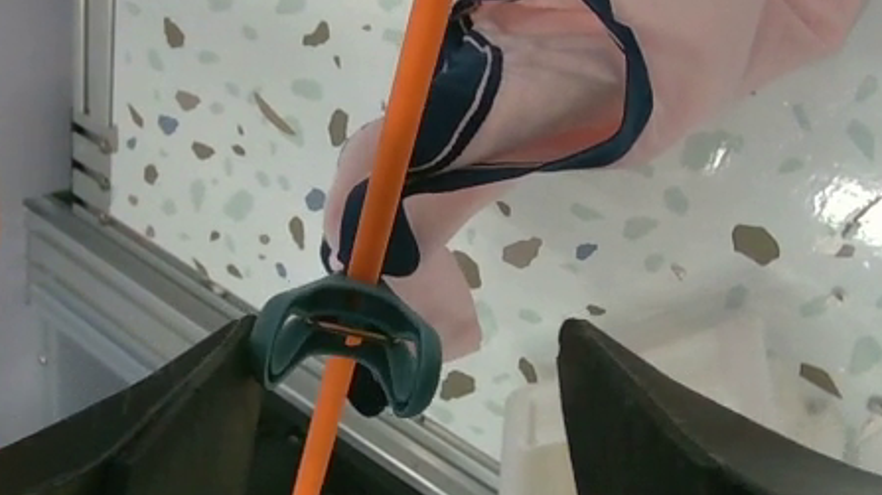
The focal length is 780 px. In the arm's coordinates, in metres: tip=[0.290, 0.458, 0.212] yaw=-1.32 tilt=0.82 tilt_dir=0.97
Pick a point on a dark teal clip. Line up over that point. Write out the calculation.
Dark teal clip: at (352, 334)
Where the gripper would land: (408, 337)
Offset right in the picture ≈ -0.008 m
Offset up in the picture ≈ 0.003 m
Picture right, in the arm's axes = (cos(yaw), sin(yaw)) = (cos(-1.32), sin(-1.32)) = (0.248, -0.969)
Picture up, in the arm's axes = (-sin(yaw), cos(yaw)) = (0.969, 0.248)
Move = offset right × picture right + offset up × picture up = -0.008 × (0.248, -0.969) + 0.003 × (0.969, 0.248) = (0.001, 0.008) m
New position = tip + move = (0.290, 0.458) + (0.001, 0.008) = (0.291, 0.466) m
Length of the move = √(0.001² + 0.008²) = 0.008 m
Lined up already (within 0.02 m)? 0.008 < 0.02, so yes
